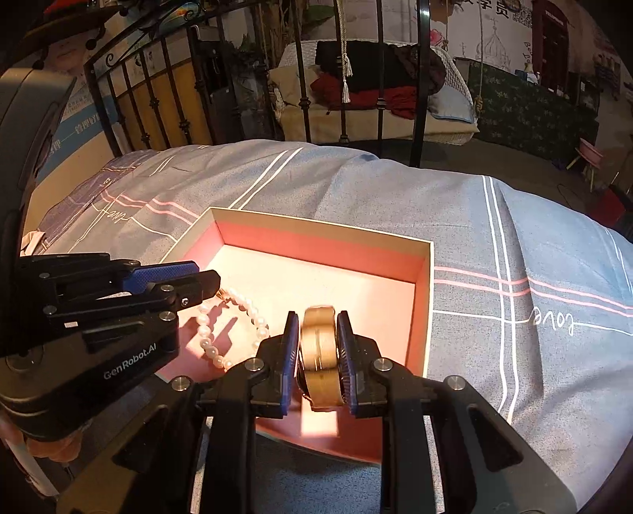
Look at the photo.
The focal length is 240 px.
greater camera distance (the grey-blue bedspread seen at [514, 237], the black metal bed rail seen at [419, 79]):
The black metal bed rail.
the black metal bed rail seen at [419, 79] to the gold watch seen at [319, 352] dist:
29 inches.
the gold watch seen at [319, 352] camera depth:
4 inches.
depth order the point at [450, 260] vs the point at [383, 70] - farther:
The point at [383, 70].
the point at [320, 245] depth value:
8 inches.
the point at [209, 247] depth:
9 inches.
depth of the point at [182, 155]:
17 inches.
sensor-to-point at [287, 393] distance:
3 inches.
